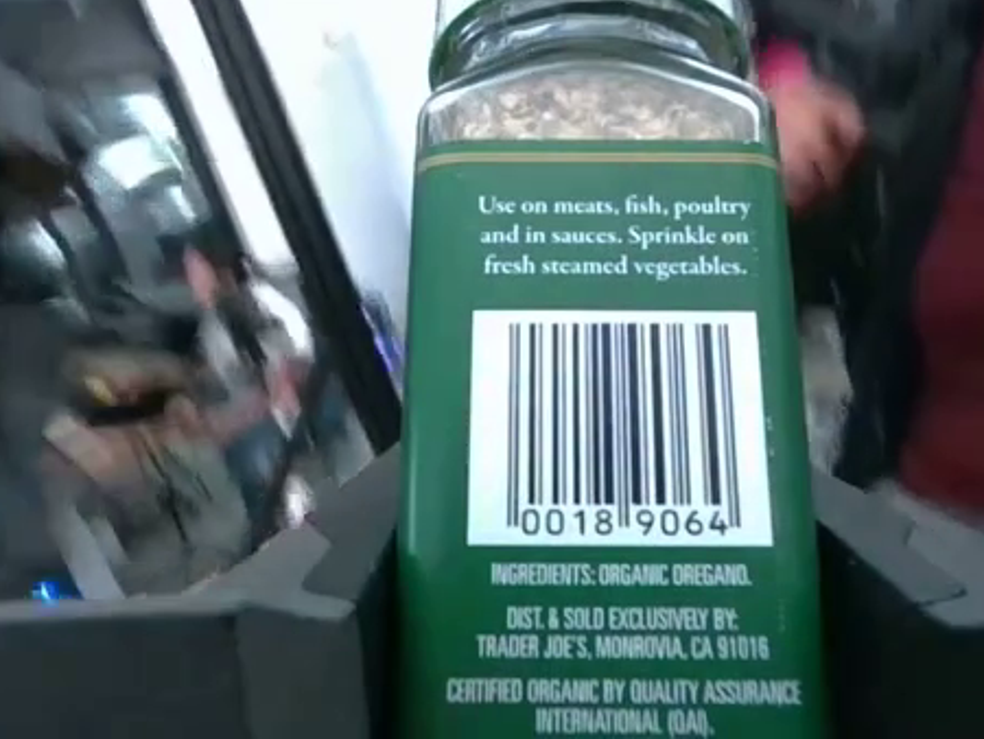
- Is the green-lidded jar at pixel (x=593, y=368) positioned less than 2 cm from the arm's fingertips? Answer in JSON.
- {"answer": false}
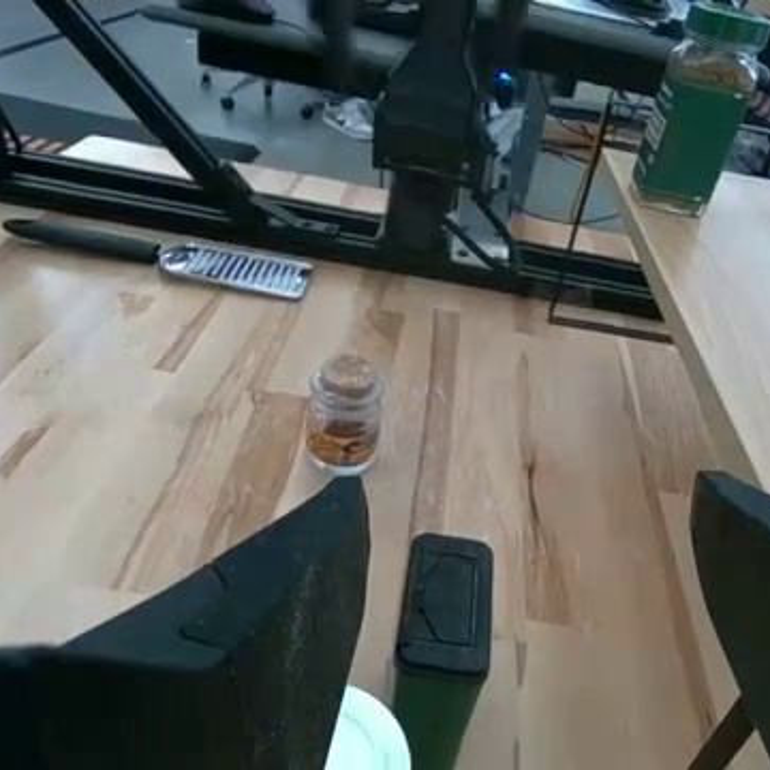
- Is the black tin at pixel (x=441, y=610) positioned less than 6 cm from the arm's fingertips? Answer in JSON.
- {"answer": false}
